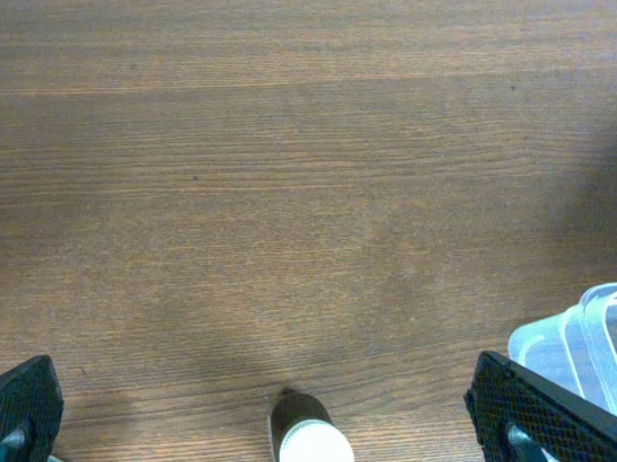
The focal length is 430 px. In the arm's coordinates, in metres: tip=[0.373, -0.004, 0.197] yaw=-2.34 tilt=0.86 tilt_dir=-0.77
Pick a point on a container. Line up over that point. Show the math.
Container: pixel (607, 349)
Where the gripper would land: (264, 397)
Gap right in the picture ≈ 0.171 m
Gap up in the picture ≈ 0.021 m
Picture right, in the arm's axes = (cos(yaw), sin(yaw)) = (cos(-2.34), sin(-2.34)) = (-0.696, -0.718)
Picture up, in the arm's axes = (-sin(yaw), cos(yaw)) = (0.718, -0.696)
Move = gap right * picture right + gap up * picture up = 0.171 * (-0.696, -0.718) + 0.021 * (0.718, -0.696) = (-0.104, -0.137) m
Goal = tip + move = (0.373, -0.004) + (-0.104, -0.137) = (0.269, -0.141) m
Distance to move = sqrt((-0.104)^2 + (-0.137)^2) = 0.172 m
Lined up already (within 0.02 m)? 0.172 >= 0.02, so no
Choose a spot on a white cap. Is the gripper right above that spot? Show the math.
White cap: pixel (315, 442)
Where the gripper would land: (264, 397)
Gap right in the picture ≈ 0.022 m
Gap up in the picture ≈ -0.019 m
Picture right, in the arm's axes = (cos(yaw), sin(yaw)) = (cos(-2.34), sin(-2.34)) = (-0.696, -0.718)
Picture up, in the arm's axes = (-sin(yaw), cos(yaw)) = (0.718, -0.696)
Move = gap right * picture right + gap up * picture up = 0.022 * (-0.696, -0.718) + (-0.019) * (0.718, -0.696) = (-0.029, -0.003) m
Goal = tip + move = (0.373, -0.004) + (-0.029, -0.003) = (0.344, -0.007) m
Distance to move = sqrt((-0.029)^2 + (-0.003)^2) = 0.029 m
Lined up (within 0.02 m)? 0.029 >= 0.02, so no
